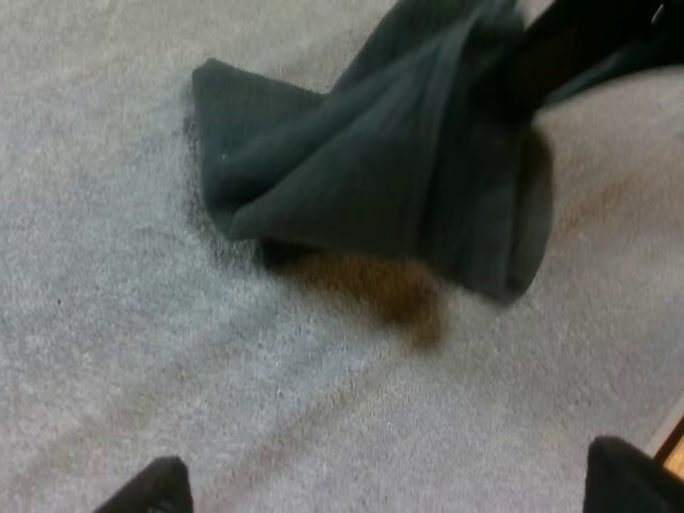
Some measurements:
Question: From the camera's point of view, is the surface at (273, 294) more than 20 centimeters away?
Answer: Yes

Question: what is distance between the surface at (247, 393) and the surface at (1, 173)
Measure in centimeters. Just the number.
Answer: 17.5

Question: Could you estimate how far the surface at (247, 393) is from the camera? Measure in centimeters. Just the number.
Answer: 31.9

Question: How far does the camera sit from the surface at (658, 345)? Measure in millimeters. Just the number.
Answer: 400

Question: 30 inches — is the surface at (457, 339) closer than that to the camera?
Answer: Yes

